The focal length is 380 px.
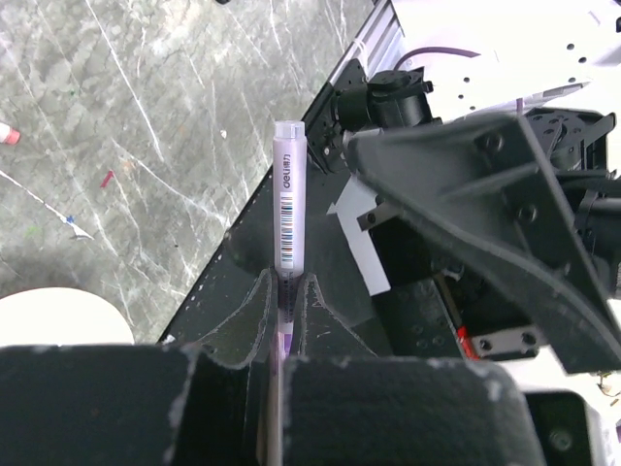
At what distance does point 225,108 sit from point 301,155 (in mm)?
323

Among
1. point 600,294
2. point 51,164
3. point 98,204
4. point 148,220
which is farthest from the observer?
point 148,220

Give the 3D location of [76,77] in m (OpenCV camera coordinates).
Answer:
(-0.187, -0.127, 0.301)

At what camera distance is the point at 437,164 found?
12.7 cm

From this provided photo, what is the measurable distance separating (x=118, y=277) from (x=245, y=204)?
0.162 m

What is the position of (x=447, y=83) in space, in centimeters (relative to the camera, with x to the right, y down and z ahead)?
(16.5, -18.1, 44.9)

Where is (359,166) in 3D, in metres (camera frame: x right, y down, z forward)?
(0.014, -0.019, 0.107)

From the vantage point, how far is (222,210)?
1.366 ft

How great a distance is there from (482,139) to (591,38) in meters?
0.355

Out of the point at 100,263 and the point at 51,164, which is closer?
the point at 51,164

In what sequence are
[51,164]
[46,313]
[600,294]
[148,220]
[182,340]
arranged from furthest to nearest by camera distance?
[182,340], [148,220], [51,164], [46,313], [600,294]

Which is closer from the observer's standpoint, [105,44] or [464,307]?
[464,307]

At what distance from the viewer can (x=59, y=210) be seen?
29.5 cm

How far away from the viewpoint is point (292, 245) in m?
0.138

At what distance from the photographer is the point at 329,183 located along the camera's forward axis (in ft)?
1.826

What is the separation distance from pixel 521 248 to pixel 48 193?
1.044ft

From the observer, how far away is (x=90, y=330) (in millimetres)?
283

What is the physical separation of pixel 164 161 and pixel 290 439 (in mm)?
366

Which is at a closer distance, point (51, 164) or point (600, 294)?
point (600, 294)

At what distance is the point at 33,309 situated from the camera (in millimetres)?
250

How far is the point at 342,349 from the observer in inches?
3.14

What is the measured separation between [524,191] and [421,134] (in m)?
0.050

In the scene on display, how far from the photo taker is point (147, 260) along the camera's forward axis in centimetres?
35.1
